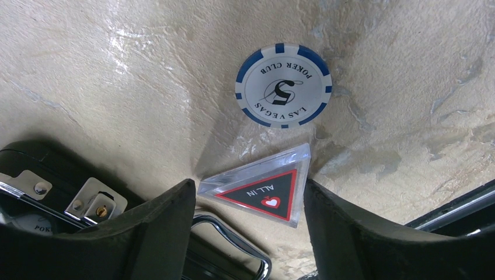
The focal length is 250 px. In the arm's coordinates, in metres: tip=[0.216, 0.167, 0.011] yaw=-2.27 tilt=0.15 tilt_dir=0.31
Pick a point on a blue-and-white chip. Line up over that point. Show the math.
Blue-and-white chip: pixel (283, 85)
Where the gripper would land: (249, 185)
Offset right in the picture ~ 0.014 m
Offset up in the picture ~ 0.067 m
Picture right, in the arm's axes = (cos(yaw), sin(yaw)) = (cos(-2.27), sin(-2.27)) = (-0.644, -0.765)
Picture up, in the arm's axes = (-sin(yaw), cos(yaw)) = (0.765, -0.644)
Move = offset right * picture right + offset up * picture up = 0.014 * (-0.644, -0.765) + 0.067 * (0.765, -0.644) = (0.042, -0.054) m
Target = tip + move = (0.216, 0.167) + (0.042, -0.054) = (0.258, 0.113) m
Length of the move = sqrt(0.042**2 + (-0.054)**2) = 0.068 m
Lined up to begin with (within 0.02 m)? 0.068 >= 0.02, so no
